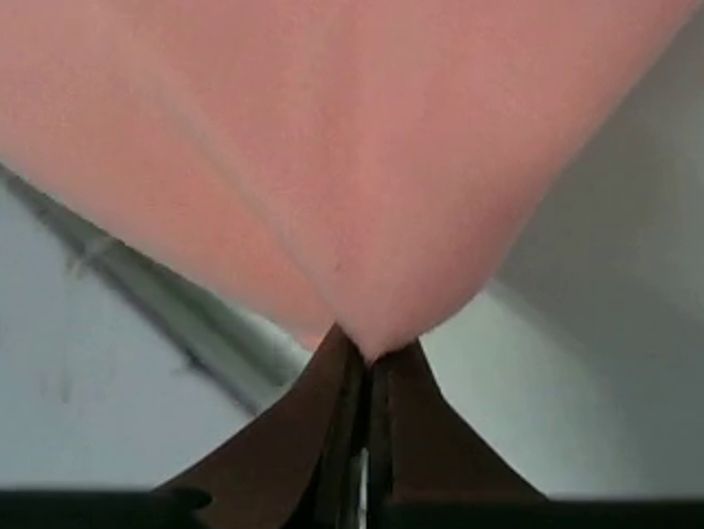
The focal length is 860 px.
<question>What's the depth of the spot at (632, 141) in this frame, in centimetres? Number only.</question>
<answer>18.5</answer>
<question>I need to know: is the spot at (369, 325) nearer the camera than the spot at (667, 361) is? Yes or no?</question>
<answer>yes</answer>
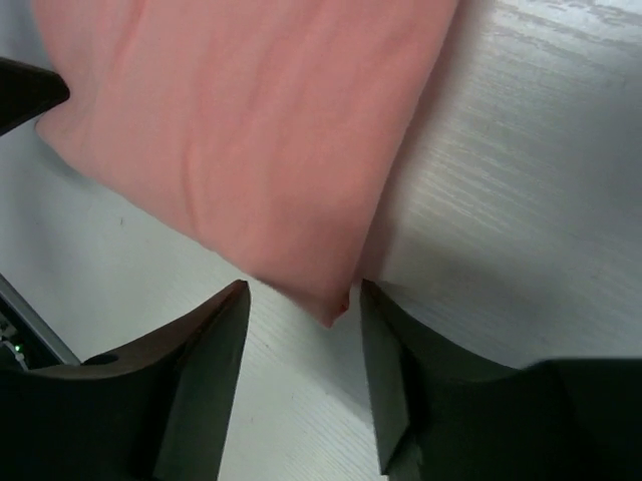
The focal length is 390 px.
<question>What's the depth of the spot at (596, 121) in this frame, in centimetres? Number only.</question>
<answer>9.3</answer>
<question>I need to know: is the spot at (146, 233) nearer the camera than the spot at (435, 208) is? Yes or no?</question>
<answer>no</answer>
